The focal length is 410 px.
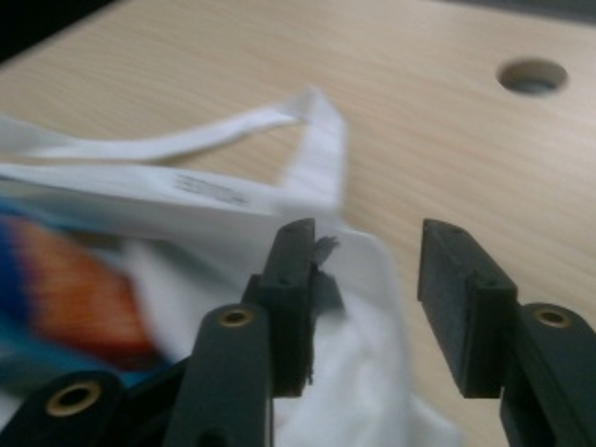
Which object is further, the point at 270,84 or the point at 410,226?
the point at 270,84

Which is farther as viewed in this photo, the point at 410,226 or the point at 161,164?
the point at 161,164

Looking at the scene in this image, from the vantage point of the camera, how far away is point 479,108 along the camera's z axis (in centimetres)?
26.4

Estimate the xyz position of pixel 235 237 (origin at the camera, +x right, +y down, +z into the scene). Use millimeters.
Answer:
(-30, 7, 202)

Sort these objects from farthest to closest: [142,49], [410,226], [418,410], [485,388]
[142,49], [410,226], [418,410], [485,388]

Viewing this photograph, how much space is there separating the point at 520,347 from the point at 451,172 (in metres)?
0.192

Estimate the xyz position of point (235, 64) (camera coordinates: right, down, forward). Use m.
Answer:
(-0.055, -0.143, 0.368)

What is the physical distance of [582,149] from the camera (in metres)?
0.226

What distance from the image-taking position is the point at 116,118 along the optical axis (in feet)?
1.190

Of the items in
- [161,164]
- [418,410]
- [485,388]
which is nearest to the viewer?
[485,388]

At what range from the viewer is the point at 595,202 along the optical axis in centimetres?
20.5

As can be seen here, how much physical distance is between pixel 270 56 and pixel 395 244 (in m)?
0.227

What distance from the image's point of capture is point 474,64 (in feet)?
0.957

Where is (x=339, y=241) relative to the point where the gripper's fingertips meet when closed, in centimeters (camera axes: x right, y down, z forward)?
(0.4, 0.3, 10.2)

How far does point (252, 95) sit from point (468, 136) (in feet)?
0.571

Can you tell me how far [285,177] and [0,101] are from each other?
34.6 centimetres

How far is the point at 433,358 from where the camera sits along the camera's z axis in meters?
0.182

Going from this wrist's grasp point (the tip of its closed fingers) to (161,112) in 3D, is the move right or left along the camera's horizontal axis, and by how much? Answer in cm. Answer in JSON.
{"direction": "left", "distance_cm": 13.3}

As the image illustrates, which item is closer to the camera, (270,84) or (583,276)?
(583,276)

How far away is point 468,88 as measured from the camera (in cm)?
27.9

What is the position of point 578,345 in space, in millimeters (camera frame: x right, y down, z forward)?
(43, 19, 58)

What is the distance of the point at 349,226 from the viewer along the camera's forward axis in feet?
0.768

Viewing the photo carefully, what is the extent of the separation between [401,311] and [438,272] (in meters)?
0.112

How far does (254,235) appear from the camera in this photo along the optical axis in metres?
0.201

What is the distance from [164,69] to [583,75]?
0.348 m

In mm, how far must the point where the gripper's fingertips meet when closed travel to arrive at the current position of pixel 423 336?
100

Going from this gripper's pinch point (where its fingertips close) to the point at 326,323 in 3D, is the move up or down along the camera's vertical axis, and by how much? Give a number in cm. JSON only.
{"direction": "down", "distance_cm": 4.1}
